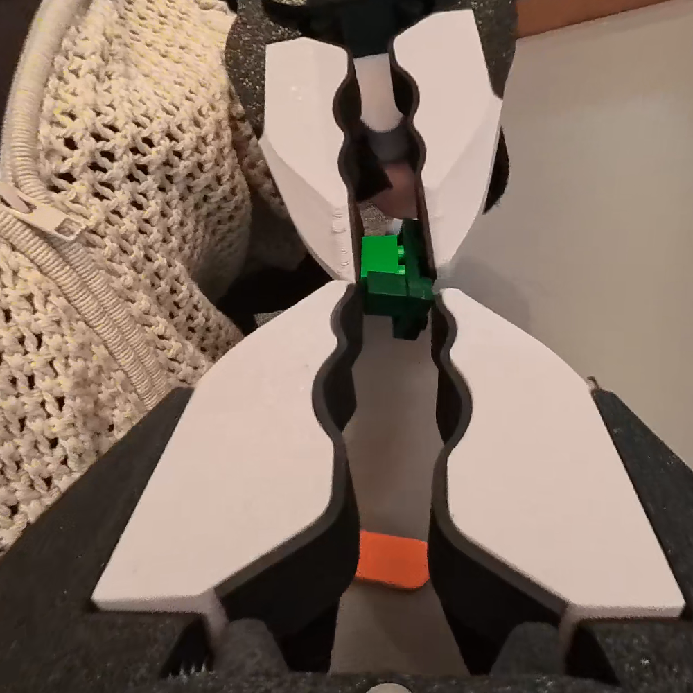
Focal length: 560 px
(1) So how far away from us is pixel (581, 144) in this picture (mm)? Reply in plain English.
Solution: Pixel (581, 144) sits 309 mm from the camera.
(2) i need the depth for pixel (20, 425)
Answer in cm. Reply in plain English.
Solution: The z-distance from the camera to pixel (20, 425) is 17.7 cm.
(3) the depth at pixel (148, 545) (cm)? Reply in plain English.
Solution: Along the camera's viewing axis, pixel (148, 545) is 7.1 cm out.
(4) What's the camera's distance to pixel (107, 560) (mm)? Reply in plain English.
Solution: In this image, the depth of pixel (107, 560) is roughly 70 mm.
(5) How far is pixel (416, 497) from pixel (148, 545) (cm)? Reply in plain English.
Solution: In the real scene, pixel (416, 497) and pixel (148, 545) are separated by 14.3 cm, point to point.
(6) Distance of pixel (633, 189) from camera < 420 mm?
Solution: yep
